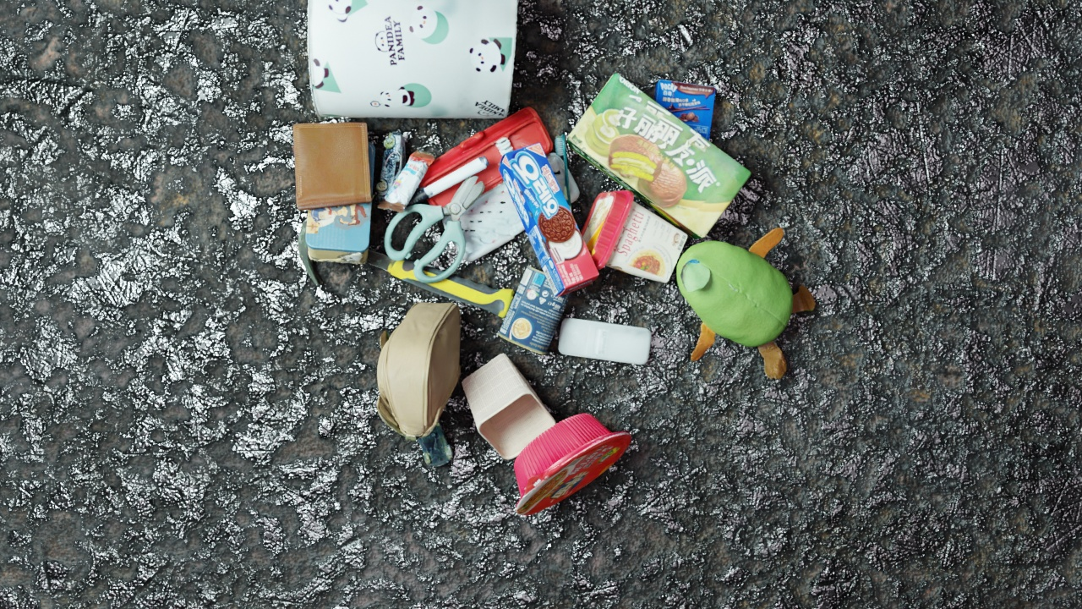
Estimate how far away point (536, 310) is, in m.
1.08
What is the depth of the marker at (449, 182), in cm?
109.6
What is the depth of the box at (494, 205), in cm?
113.1
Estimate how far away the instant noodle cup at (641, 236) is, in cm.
110.5
